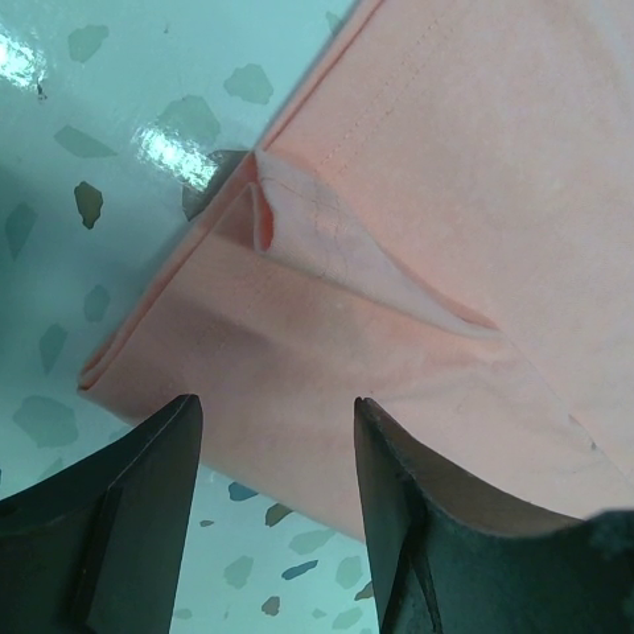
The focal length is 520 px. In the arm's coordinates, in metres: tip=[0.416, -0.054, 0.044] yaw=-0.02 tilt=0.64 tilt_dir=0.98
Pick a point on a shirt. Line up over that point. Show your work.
Shirt: pixel (469, 197)
Where the gripper would land: (243, 365)
Gap right in the picture ≈ 0.089 m
Gap up in the picture ≈ 0.055 m
Picture right, in the arm's axes = (cos(yaw), sin(yaw)) = (cos(-0.02), sin(-0.02)) = (1.000, -0.020)
Picture up, in the arm's axes = (-sin(yaw), cos(yaw)) = (0.020, 1.000)
Move = gap right × picture right + gap up × picture up = 0.089 × (1.000, -0.020) + 0.055 × (0.020, 1.000) = (0.090, 0.053) m
Goal = tip + move = (0.416, -0.054) + (0.090, 0.053) = (0.506, -0.001) m
Distance to move = √(0.090² + 0.053²) = 0.104 m
Lined up to begin with (within 0.02 m)? 0.104 ≥ 0.02, so no
